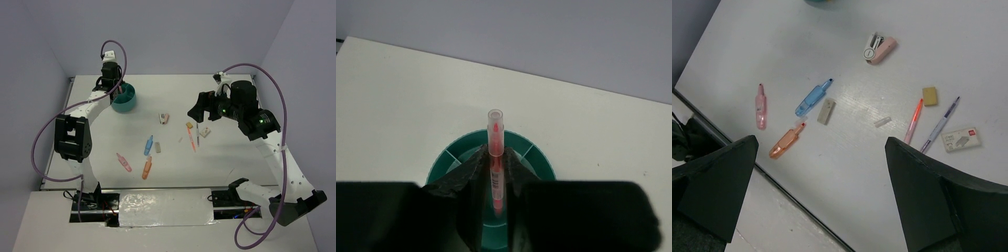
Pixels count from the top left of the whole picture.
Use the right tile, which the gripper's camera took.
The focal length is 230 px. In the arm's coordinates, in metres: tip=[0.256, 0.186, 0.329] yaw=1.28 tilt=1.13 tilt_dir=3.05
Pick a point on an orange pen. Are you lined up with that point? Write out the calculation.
Orange pen: pixel (913, 121)
Going straight down, the gripper lands at: (891, 155)
Offset right in the picture ~ 0.044 m
Offset up in the picture ~ 0.061 m
Picture right, in the arm's axes = (cos(yaw), sin(yaw)) = (cos(1.28), sin(1.28)) = (0.287, 0.958)
Picture up, in the arm's axes = (-sin(yaw), cos(yaw)) = (-0.958, 0.287)
Move = offset right * picture right + offset up * picture up = 0.044 * (0.287, 0.958) + 0.061 * (-0.958, 0.287) = (-0.046, 0.060) m
Goal = tip + move = (0.256, 0.186) + (-0.046, 0.060) = (0.210, 0.246) m
Distance to move = sqrt((-0.046)**2 + 0.060**2) = 0.076 m
Lined up (within 0.02 m)? 0.076 >= 0.02, so no
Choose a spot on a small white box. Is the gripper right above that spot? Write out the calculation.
Small white box: pixel (961, 138)
Going straight down, the gripper lands at: (891, 155)
Offset right in the picture ~ 0.118 m
Offset up in the picture ~ 0.025 m
Picture right, in the arm's axes = (cos(yaw), sin(yaw)) = (cos(1.28), sin(1.28)) = (0.287, 0.958)
Picture up, in the arm's axes = (-sin(yaw), cos(yaw)) = (-0.958, 0.287)
Move = offset right * picture right + offset up * picture up = 0.118 * (0.287, 0.958) + 0.025 * (-0.958, 0.287) = (0.010, 0.120) m
Goal = tip + move = (0.256, 0.186) + (0.010, 0.120) = (0.266, 0.306) m
Distance to move = sqrt(0.010**2 + 0.120**2) = 0.120 m
Lined up (within 0.02 m)? 0.120 >= 0.02, so no
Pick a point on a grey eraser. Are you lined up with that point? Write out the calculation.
Grey eraser: pixel (826, 111)
Going straight down, the gripper lands at: (891, 155)
Offset right in the picture ~ -0.129 m
Offset up in the picture ~ 0.092 m
Picture right, in the arm's axes = (cos(yaw), sin(yaw)) = (cos(1.28), sin(1.28)) = (0.287, 0.958)
Picture up, in the arm's axes = (-sin(yaw), cos(yaw)) = (-0.958, 0.287)
Move = offset right * picture right + offset up * picture up = -0.129 * (0.287, 0.958) + 0.092 * (-0.958, 0.287) = (-0.125, -0.097) m
Goal = tip + move = (0.256, 0.186) + (-0.125, -0.097) = (0.131, 0.089) m
Distance to move = sqrt((-0.125)**2 + (-0.097)**2) = 0.158 m
Lined up (within 0.02 m)? 0.158 >= 0.02, so no
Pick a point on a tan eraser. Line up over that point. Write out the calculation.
Tan eraser: pixel (929, 95)
Going straight down, the gripper lands at: (891, 155)
Offset right in the picture ~ 0.076 m
Offset up in the picture ~ 0.105 m
Picture right, in the arm's axes = (cos(yaw), sin(yaw)) = (cos(1.28), sin(1.28)) = (0.287, 0.958)
Picture up, in the arm's axes = (-sin(yaw), cos(yaw)) = (-0.958, 0.287)
Move = offset right * picture right + offset up * picture up = 0.076 * (0.287, 0.958) + 0.105 * (-0.958, 0.287) = (-0.079, 0.103) m
Goal = tip + move = (0.256, 0.186) + (-0.079, 0.103) = (0.177, 0.289) m
Distance to move = sqrt((-0.079)**2 + 0.103**2) = 0.130 m
Already lined up (within 0.02 m)? 0.130 >= 0.02, so no
